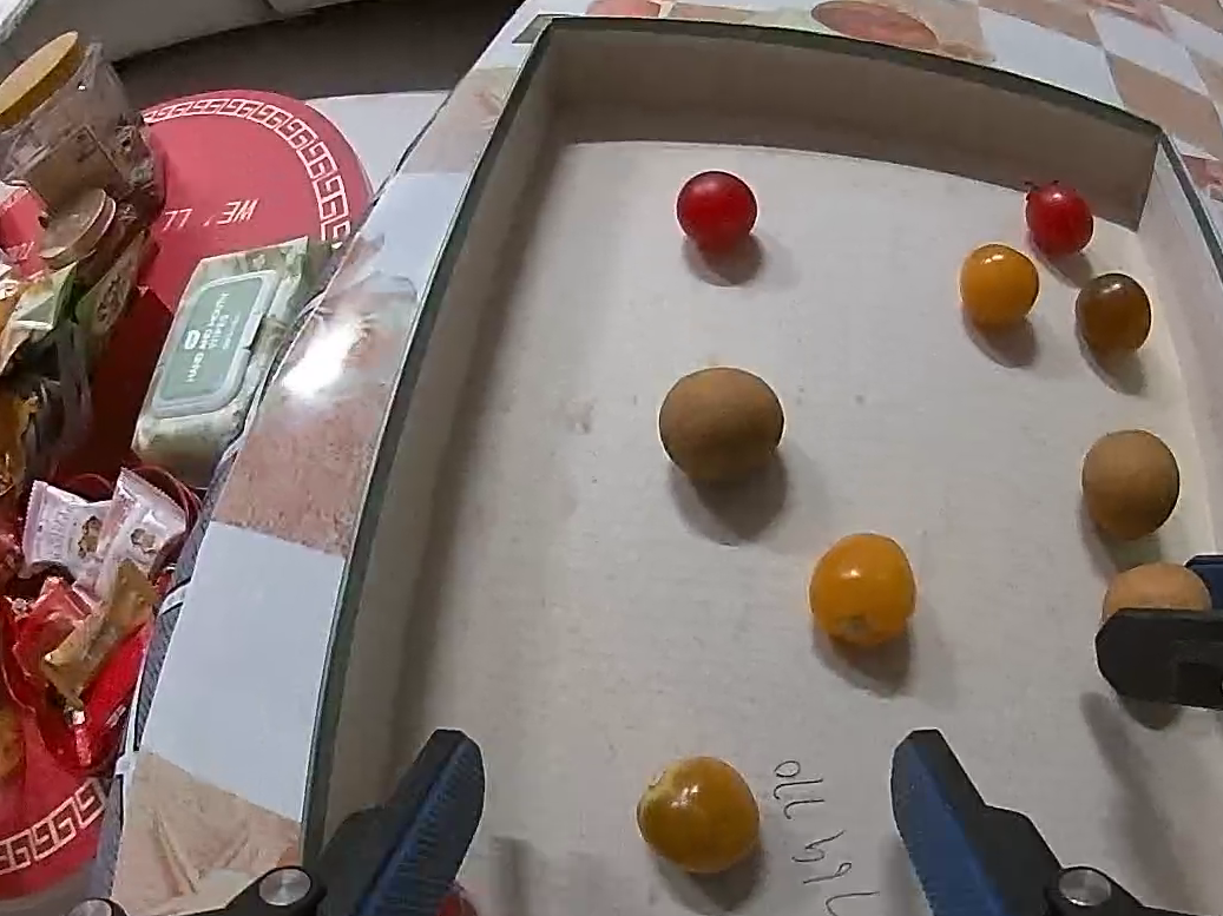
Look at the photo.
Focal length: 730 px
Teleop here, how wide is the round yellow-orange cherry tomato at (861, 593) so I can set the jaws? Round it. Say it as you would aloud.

two centimetres

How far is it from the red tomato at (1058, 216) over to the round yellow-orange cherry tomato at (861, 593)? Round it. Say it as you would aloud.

fourteen centimetres

